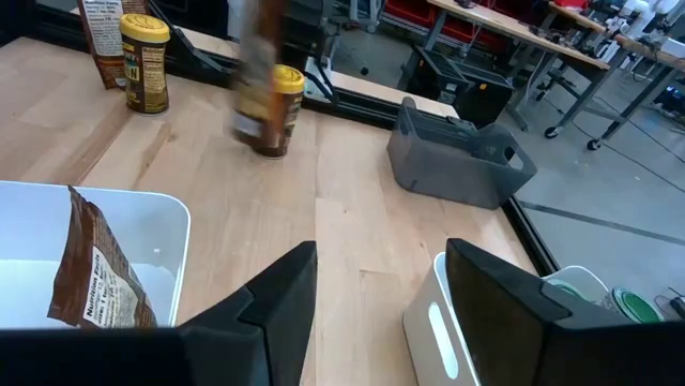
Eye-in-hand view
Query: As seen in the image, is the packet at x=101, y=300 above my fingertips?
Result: No.
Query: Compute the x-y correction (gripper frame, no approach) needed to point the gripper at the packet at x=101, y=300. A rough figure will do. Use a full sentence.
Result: The sideways and vertical offset from the gripper's axis to the packet at x=101, y=300 is 0.14 meters left and 0.06 meters down.
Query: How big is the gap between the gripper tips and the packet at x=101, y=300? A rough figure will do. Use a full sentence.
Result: Distance from the claw tips to the packet at x=101, y=300 is estimated at 0.16 meters.
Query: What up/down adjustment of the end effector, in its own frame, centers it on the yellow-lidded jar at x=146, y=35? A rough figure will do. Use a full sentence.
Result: For the arm to point straight at the yellow-lidded jar at x=146, y=35, its up/down shift in the tool frame is 0.09 meters up.
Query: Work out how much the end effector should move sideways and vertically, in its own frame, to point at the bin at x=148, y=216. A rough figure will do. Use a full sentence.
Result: To center the bin at x=148, y=216 on the tool axis, the gripper moves 0.16 meters left and 0.05 meters down.
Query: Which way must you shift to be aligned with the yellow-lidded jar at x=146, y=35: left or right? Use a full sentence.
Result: Compared with the jaws, the yellow-lidded jar at x=146, y=35 is off to the left.
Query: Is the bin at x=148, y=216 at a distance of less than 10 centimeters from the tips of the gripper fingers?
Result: No.
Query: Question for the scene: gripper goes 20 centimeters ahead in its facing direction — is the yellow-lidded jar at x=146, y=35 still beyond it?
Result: Yes.
